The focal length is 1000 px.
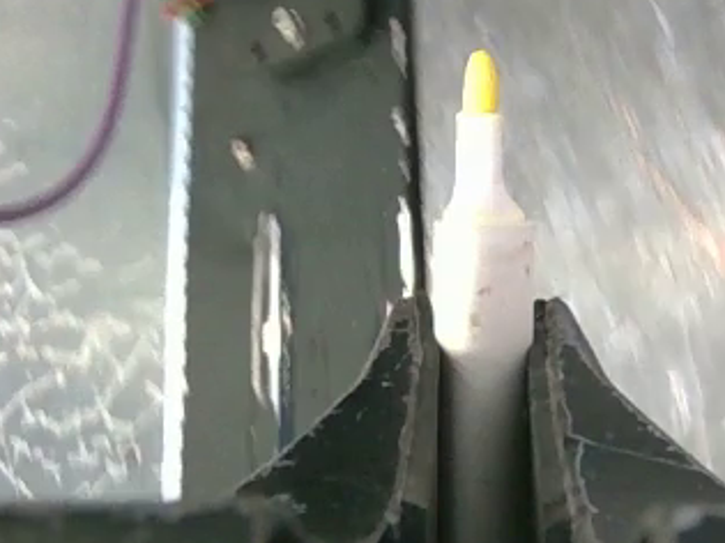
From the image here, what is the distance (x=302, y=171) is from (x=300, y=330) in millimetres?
61

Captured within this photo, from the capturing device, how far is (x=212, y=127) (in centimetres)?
42.4

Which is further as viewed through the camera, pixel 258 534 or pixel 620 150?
pixel 620 150

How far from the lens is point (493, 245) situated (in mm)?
120

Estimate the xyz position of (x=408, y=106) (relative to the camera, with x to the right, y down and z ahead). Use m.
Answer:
(0.017, -0.060, 0.358)

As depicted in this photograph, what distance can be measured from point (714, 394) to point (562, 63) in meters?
0.118

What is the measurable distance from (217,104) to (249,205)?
52mm

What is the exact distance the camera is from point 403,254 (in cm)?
34.8

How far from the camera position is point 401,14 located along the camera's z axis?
36.6 cm

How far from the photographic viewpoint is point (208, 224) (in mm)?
416

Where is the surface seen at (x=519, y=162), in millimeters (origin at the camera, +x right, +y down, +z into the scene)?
(52, -36, 322)

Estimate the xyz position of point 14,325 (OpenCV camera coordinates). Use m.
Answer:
(-0.162, 0.025, 0.500)

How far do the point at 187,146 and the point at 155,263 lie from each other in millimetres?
51

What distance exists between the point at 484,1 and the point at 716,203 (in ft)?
0.386

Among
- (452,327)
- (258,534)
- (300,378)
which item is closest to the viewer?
(258,534)

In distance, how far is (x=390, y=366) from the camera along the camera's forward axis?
11.4 cm

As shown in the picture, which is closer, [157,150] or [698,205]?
[698,205]

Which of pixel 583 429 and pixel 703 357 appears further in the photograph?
pixel 703 357

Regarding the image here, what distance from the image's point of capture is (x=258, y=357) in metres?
0.385

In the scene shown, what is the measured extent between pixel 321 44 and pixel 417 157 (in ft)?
0.207

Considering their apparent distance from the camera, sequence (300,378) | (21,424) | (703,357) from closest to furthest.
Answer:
(703,357) → (300,378) → (21,424)

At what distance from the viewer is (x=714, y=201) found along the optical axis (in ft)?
0.898

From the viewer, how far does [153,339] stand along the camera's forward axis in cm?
42.8
